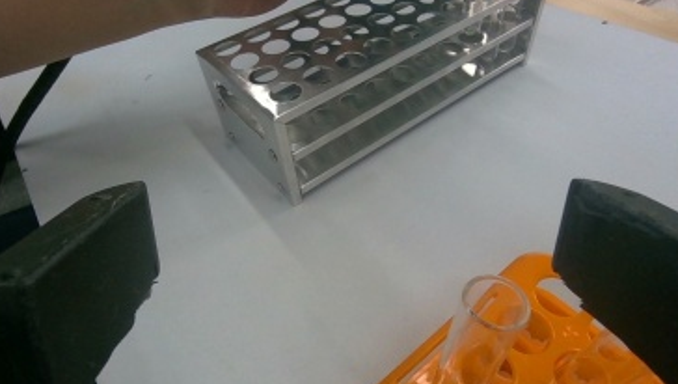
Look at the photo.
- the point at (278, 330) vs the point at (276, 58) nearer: the point at (278, 330)
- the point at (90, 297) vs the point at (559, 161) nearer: the point at (90, 297)
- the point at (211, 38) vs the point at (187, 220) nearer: the point at (187, 220)
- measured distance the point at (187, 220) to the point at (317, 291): 10.5 cm
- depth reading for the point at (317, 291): 22.4 cm
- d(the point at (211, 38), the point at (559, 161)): 35.8 cm
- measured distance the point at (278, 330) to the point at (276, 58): 16.2 cm
